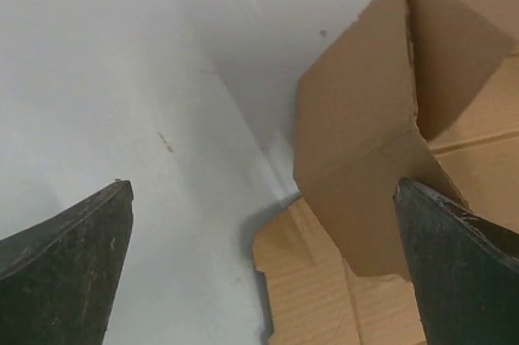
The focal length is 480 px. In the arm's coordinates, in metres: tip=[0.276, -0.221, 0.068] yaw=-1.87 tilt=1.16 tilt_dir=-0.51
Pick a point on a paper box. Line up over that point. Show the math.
Paper box: at (385, 107)
Where the gripper would land: (197, 200)
Offset right in the picture ≈ 0.035 m
Offset up in the picture ≈ 0.025 m
Picture right, in the arm's axes = (cos(yaw), sin(yaw)) = (cos(-1.87), sin(-1.87)) = (-0.295, -0.956)
Picture up, in the arm's axes = (-sin(yaw), cos(yaw)) = (0.956, -0.295)
Move = offset right · picture right + offset up · picture up = 0.035 · (-0.295, -0.956) + 0.025 · (0.956, -0.295) = (0.014, -0.041) m
Goal = tip + move = (0.276, -0.221) + (0.014, -0.041) = (0.290, -0.262) m
Length of the move = √(0.014² + (-0.041)²) = 0.043 m
Lined up to begin with (within 0.02 m)? 0.043 ≥ 0.02, so no
